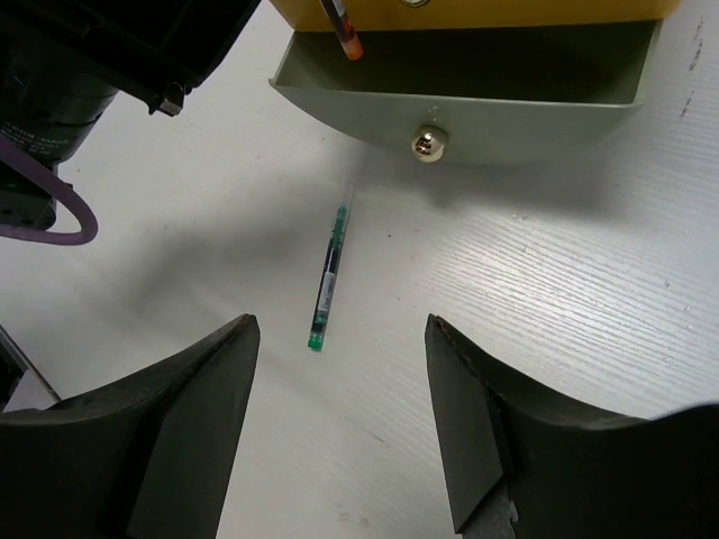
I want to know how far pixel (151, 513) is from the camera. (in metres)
0.076 metres.
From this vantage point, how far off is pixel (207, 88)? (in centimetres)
47.9 centimetres.
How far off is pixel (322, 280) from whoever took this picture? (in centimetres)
34.0 centimetres.
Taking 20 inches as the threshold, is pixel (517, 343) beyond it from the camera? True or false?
False.
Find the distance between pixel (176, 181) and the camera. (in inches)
18.0 inches.
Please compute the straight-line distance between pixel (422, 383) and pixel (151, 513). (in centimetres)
23.3 centimetres.
